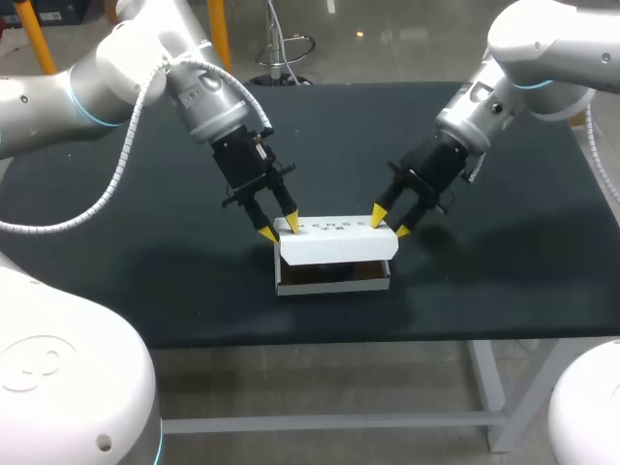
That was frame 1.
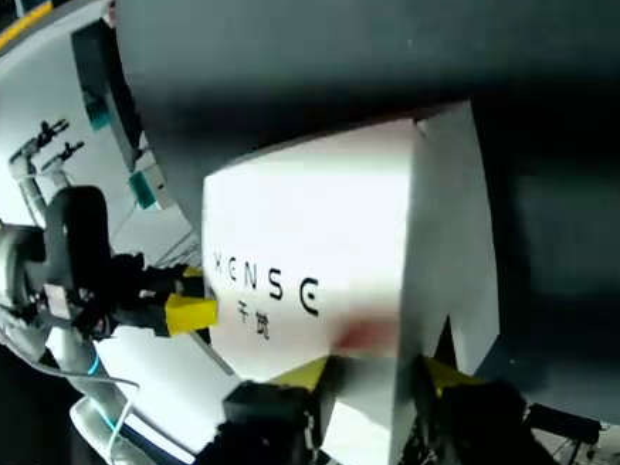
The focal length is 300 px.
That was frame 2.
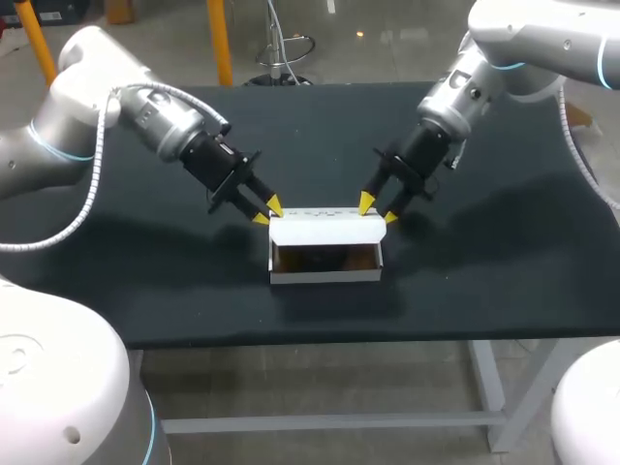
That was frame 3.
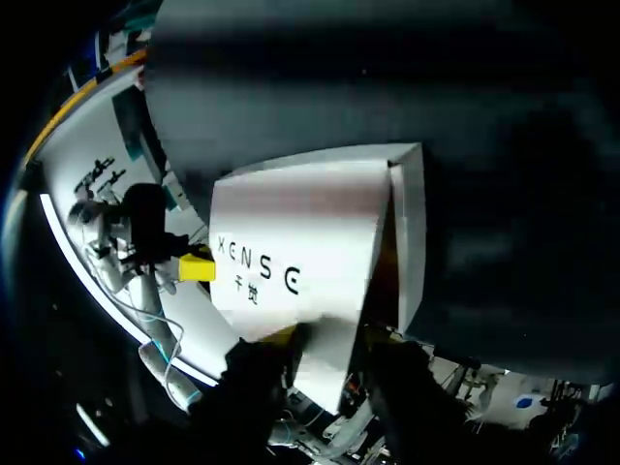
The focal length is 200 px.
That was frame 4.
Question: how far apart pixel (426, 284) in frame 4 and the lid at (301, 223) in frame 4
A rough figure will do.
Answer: Roughly 0.12 m.

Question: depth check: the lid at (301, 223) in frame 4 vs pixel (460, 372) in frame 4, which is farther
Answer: Pixel (460, 372) in frame 4.

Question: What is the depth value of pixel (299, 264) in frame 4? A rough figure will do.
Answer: Roughly 0.11 m.

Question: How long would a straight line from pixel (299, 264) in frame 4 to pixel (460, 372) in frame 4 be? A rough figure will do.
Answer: Roughly 1.96 m.

